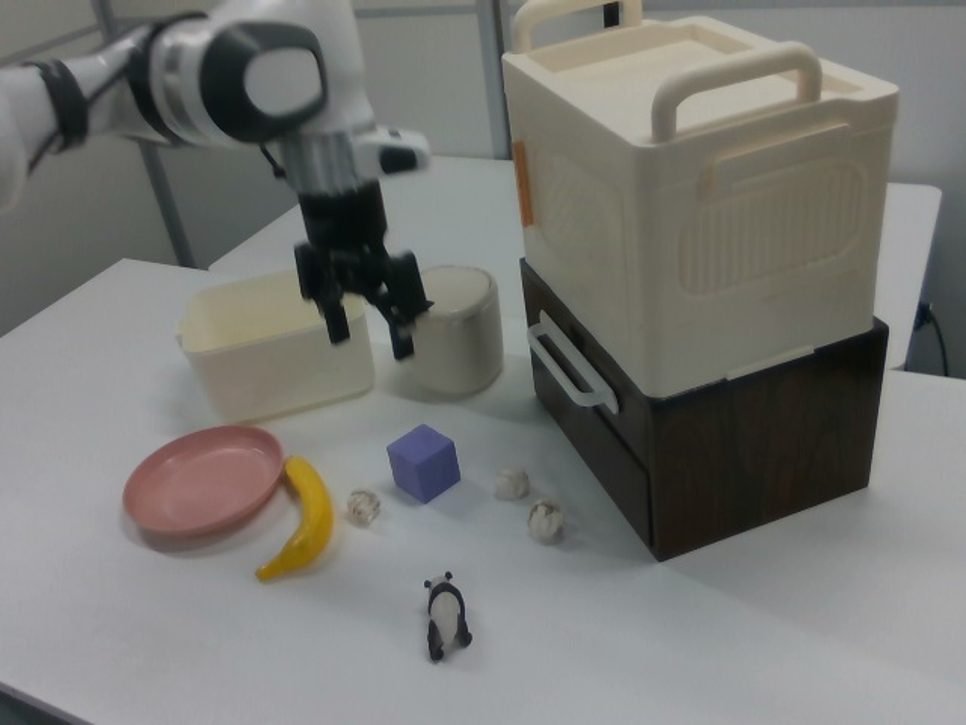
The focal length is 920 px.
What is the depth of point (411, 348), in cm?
85.8
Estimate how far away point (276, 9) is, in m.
0.71
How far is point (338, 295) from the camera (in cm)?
91.0
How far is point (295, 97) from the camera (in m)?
0.71
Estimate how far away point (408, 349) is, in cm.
85.5
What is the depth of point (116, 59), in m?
0.73
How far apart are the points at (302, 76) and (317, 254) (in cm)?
21.1
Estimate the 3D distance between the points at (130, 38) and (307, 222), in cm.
20.4
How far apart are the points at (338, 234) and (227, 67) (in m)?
0.18
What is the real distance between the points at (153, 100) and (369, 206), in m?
0.20
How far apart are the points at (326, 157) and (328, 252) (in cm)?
11.2
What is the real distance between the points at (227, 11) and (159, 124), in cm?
10.5
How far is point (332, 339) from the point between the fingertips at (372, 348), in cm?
4.6
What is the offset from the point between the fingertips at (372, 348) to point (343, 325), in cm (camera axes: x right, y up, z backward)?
-3.2, 2.3, -2.4
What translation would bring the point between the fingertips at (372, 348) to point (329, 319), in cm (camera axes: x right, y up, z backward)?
-4.3, 2.9, -0.9
